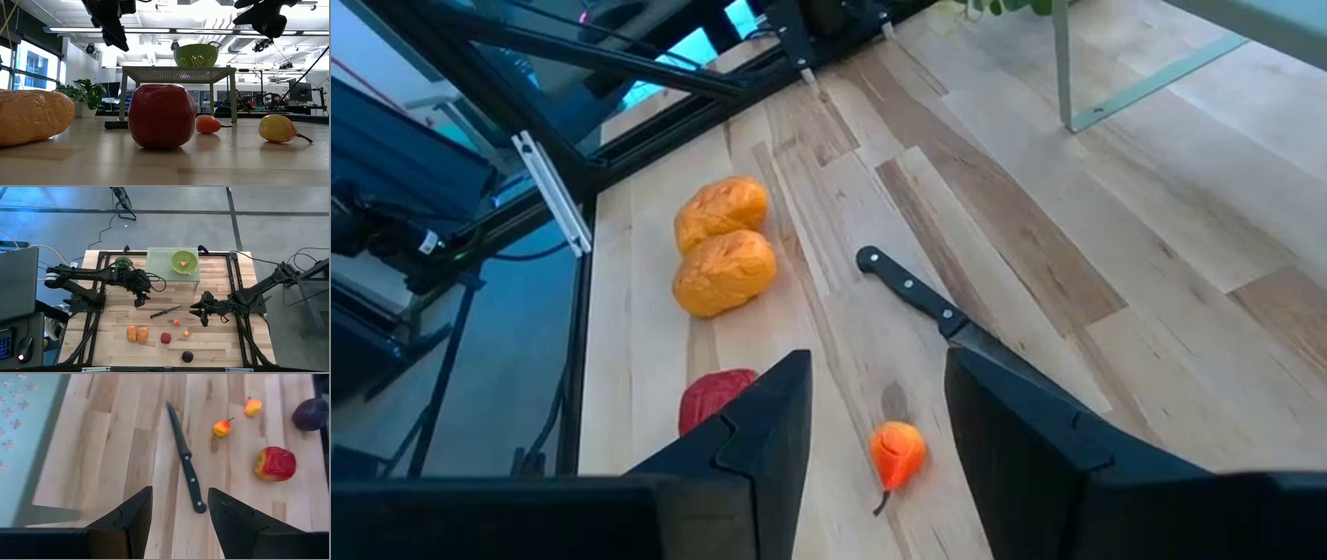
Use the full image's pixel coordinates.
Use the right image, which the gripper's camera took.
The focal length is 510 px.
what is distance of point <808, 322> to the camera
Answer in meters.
Its depth is about 0.387 m.
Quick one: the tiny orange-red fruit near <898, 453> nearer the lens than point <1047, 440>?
No.
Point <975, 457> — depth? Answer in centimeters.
About 8.9 cm.
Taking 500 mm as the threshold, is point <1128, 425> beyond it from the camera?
No.
